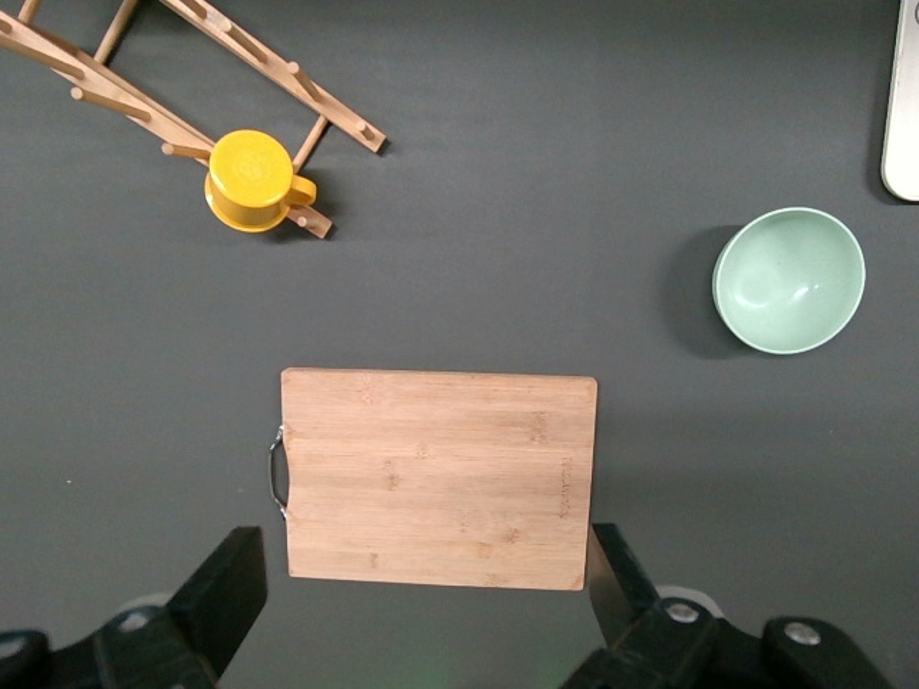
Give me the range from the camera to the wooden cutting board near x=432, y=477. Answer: Depth: 0.596 metres.
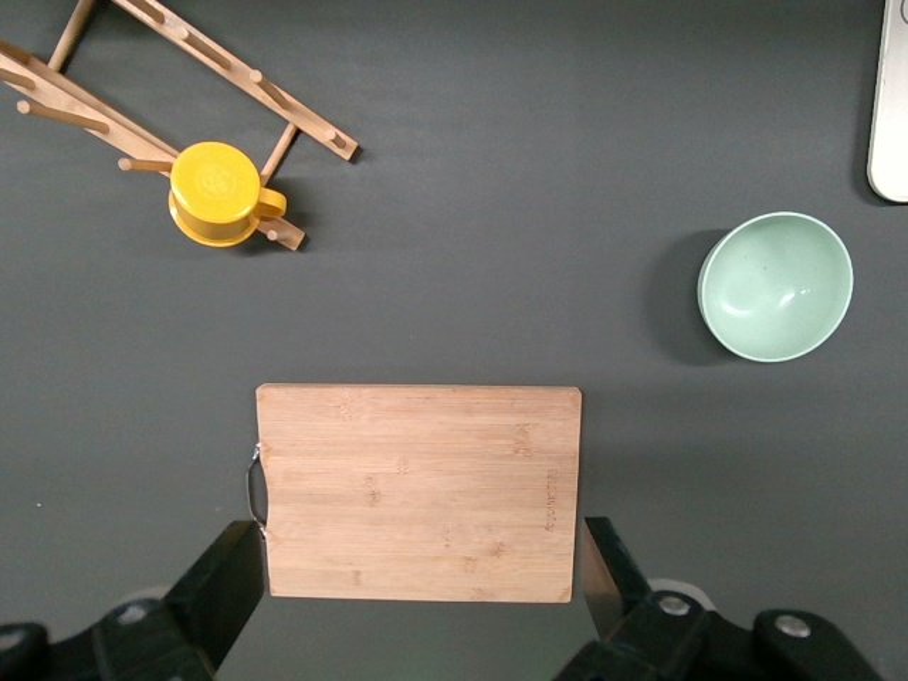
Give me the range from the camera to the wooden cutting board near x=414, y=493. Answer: Depth: 0.575 metres.
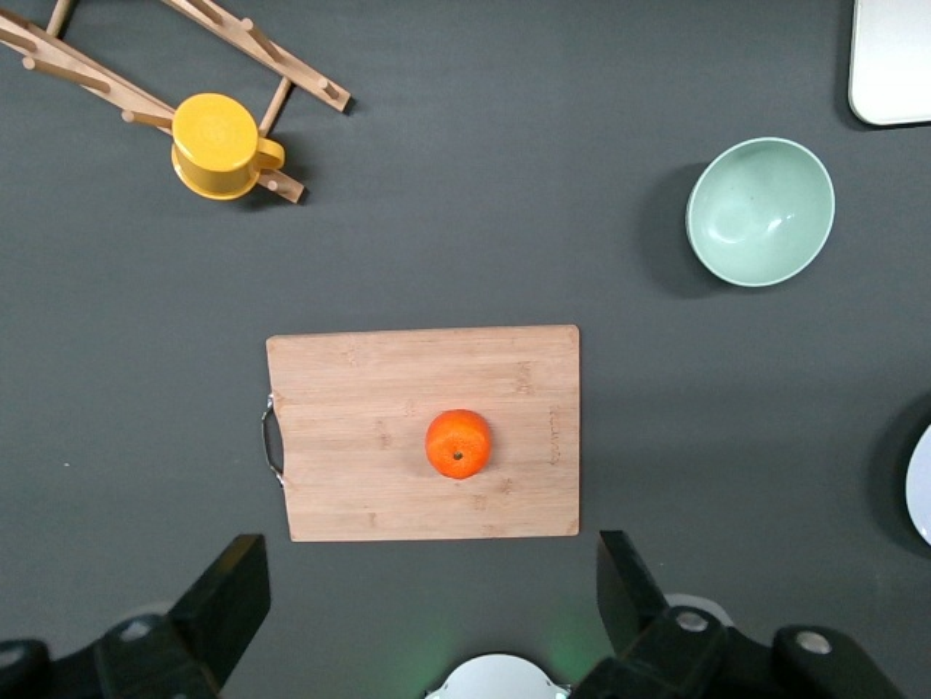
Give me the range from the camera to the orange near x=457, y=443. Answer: Depth: 0.557 metres.
